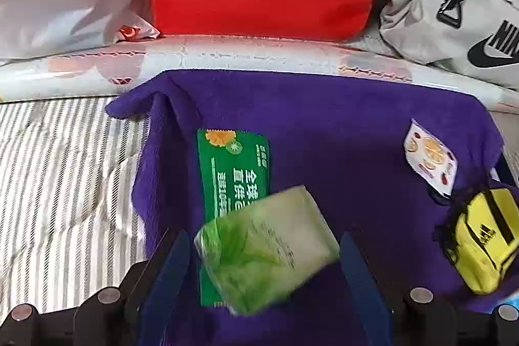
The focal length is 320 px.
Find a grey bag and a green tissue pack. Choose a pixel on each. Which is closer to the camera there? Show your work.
Grey bag: at (459, 13), depth ≈ 28.3 cm
Green tissue pack: at (263, 249), depth ≈ 17.1 cm
Depths: 17.1 < 28.3
Answer: green tissue pack
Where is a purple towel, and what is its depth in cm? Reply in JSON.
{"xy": [334, 133], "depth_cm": 26.2}
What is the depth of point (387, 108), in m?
0.27
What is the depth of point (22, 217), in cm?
17.7
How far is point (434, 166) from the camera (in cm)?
25.6
